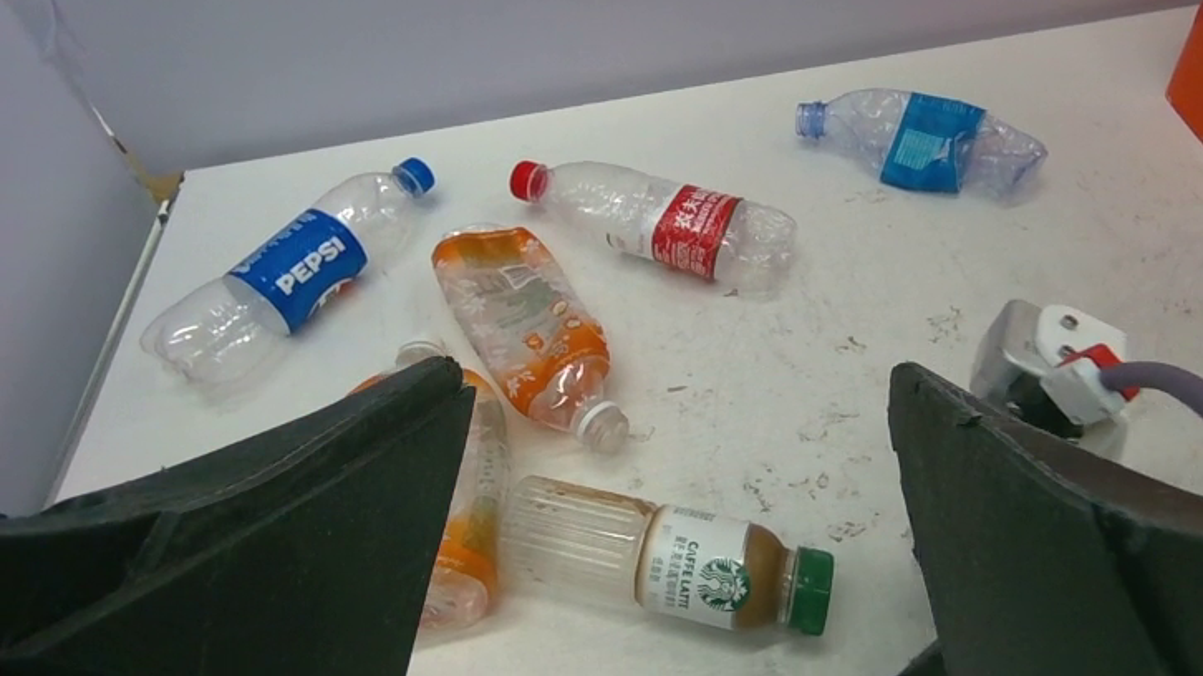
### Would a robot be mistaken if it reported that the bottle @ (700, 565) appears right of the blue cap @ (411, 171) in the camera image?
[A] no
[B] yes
A

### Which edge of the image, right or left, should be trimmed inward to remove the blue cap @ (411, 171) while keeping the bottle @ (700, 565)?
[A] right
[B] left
B

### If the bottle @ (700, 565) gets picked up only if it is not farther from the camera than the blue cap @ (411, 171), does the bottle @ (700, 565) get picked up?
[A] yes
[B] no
A

